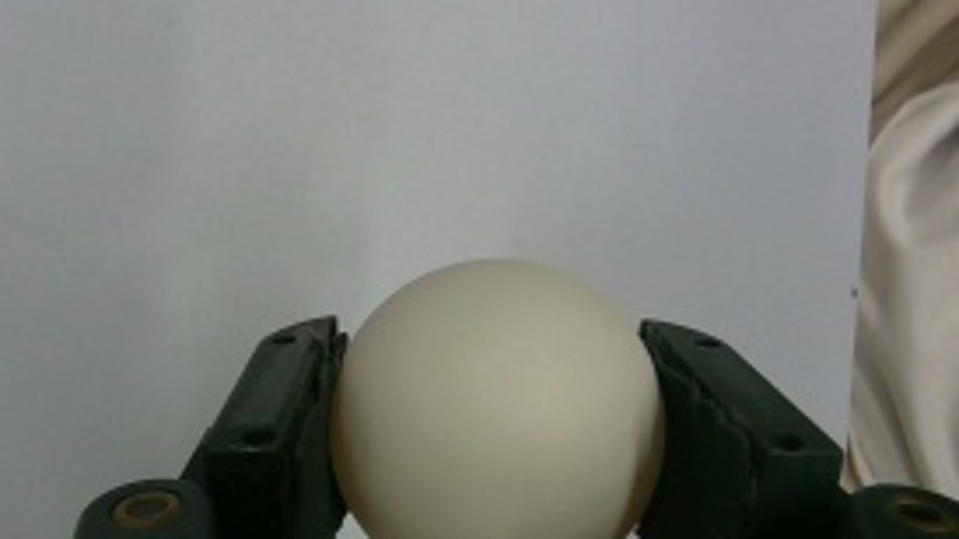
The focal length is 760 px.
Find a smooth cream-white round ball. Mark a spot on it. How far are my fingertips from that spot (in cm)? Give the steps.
Where the fingertips would meet: pixel (481, 408), depth: about 11.4 cm
Smooth cream-white round ball: pixel (495, 425), depth: about 7.1 cm
Forward = object depth - fingertip depth = 7.1 - 11.4 = -4.3 cm
Right of the fingertips: about -0.2 cm
Down from the fingertips: about -0.1 cm
Total distance = sqrt(forward^2 + right^2 + down^2) = sqrt((-4.3)^2 + (-0.2)^2 + (-0.1)^2) = 4.3 cm
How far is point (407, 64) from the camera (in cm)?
22.2
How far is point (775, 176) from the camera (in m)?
0.234
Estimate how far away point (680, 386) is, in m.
0.075
